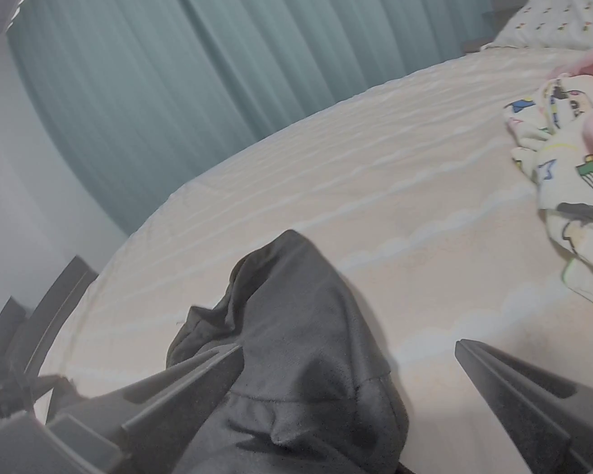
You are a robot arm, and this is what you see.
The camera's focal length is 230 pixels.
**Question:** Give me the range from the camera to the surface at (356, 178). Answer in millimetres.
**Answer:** 267 millimetres

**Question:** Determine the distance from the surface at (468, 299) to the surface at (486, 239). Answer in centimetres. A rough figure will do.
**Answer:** 5 centimetres

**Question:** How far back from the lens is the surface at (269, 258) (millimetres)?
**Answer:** 208 millimetres

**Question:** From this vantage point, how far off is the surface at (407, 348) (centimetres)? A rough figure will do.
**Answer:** 10 centimetres

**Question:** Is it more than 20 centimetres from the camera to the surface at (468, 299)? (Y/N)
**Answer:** N

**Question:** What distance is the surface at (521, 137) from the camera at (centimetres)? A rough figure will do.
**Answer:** 14 centimetres

